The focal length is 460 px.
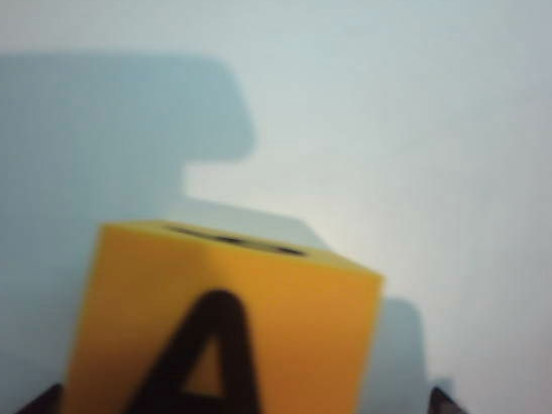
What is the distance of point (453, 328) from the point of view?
13.2 cm

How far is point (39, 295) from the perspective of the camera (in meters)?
0.127

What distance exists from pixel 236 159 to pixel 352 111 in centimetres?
3.6

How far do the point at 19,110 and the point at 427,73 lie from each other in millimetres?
113

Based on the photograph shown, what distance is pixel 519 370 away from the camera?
0.434ft

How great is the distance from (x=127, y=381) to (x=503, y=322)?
107 millimetres

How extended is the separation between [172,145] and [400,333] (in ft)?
0.276

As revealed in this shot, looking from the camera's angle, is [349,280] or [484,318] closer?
[349,280]

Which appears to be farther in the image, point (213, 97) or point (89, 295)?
point (213, 97)

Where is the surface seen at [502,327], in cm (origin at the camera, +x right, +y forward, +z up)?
(6.6, 13.2, -3.5)

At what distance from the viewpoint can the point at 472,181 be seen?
0.132m

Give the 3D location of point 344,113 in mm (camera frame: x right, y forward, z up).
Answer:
(20, 131, 27)

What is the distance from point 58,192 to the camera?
0.127 m

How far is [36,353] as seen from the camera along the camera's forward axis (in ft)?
0.415

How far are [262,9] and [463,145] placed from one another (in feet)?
0.226

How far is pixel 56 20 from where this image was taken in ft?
0.420

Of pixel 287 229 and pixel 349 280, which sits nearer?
pixel 349 280

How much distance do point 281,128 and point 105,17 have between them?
0.184 ft

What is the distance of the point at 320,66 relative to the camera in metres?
0.131

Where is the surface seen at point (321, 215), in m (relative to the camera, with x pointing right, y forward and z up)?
(0.013, 0.130, -0.002)

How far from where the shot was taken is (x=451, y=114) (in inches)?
5.20
